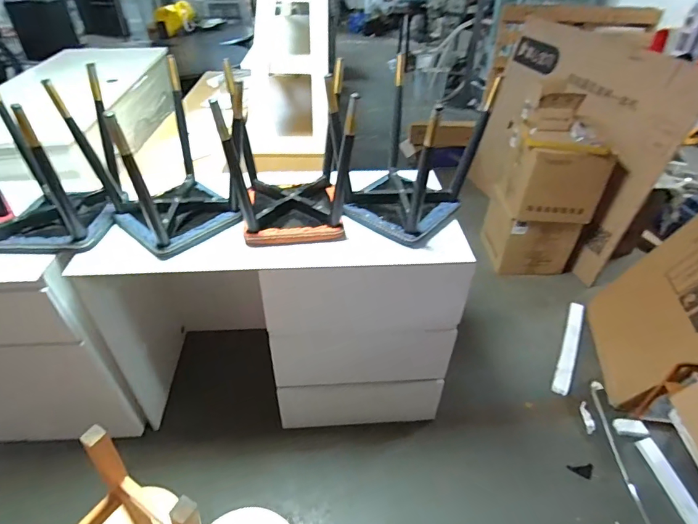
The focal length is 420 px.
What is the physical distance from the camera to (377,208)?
1.308 m

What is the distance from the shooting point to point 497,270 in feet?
8.293

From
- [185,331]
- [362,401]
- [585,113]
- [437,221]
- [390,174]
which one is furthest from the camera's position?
[585,113]

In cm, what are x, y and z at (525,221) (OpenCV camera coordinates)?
(93.3, -21.4, 220.6)

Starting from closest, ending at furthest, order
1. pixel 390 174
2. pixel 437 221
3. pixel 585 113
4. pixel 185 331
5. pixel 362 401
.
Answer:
pixel 437 221, pixel 390 174, pixel 362 401, pixel 185 331, pixel 585 113

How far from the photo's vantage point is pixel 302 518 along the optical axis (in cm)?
140.2

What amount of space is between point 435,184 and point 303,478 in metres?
1.154

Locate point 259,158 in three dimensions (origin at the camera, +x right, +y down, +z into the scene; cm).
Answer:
(-31.0, -35.5, 142.4)

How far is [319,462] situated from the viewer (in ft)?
4.996

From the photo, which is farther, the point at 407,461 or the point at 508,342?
the point at 508,342

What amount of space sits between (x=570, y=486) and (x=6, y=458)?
2.187 m

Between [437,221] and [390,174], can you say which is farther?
[390,174]

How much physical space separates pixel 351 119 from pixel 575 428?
1.514 metres

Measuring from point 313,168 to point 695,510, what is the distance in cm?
175.3

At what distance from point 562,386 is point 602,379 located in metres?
0.250

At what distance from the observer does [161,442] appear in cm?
160.8

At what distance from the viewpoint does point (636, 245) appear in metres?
2.410

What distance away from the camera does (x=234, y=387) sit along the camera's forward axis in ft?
5.700

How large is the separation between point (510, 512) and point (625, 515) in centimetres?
37.0

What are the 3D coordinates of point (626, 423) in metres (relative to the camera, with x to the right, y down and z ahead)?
(1.092, 0.633, 1.659)

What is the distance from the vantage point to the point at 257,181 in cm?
135.9

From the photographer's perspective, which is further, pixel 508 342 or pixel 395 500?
pixel 508 342

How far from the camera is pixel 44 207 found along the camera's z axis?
50.13 inches
